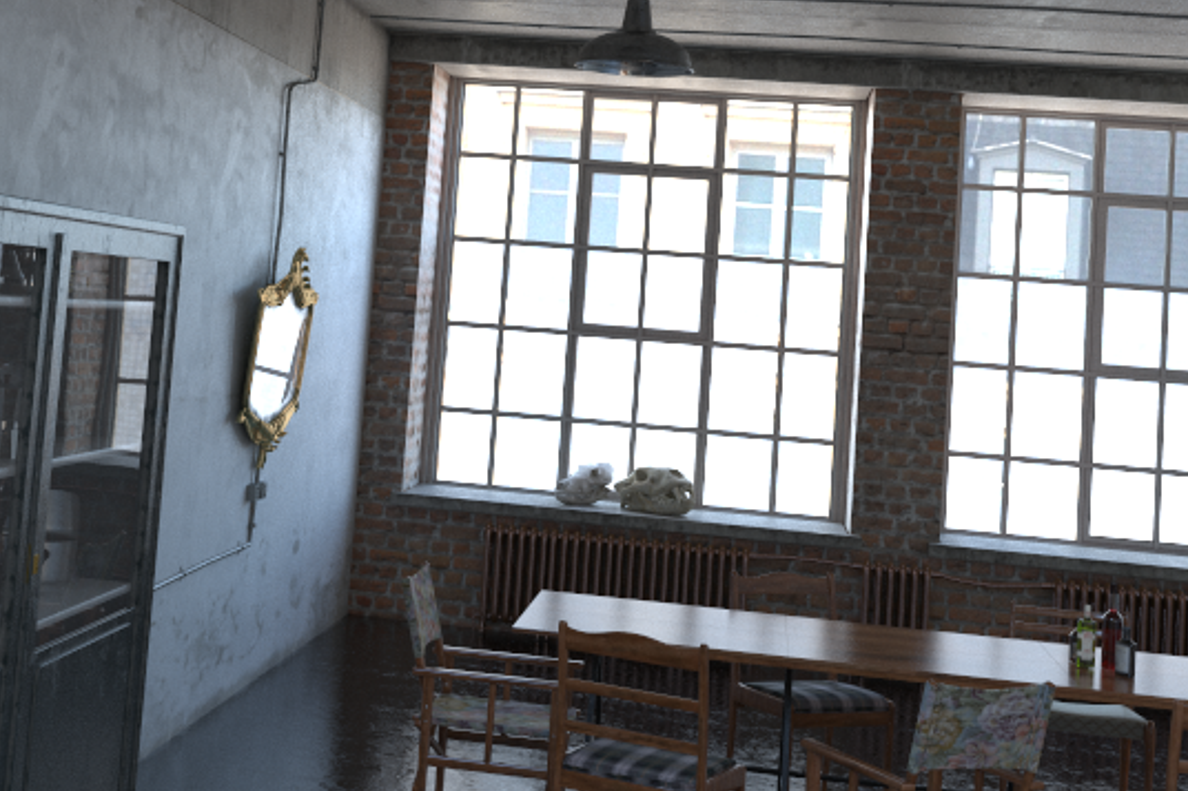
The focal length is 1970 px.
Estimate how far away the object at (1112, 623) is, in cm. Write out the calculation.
Edges: (1113, 586), (1109, 672)
Real size ≈ 33.4 cm
Apparent size = √((1113 − 1109)² + (672 − 586)²) = 86 px
Distance = focal length × real size / apparent size = 1970 × 33.4 / 86 = 765.1 cm
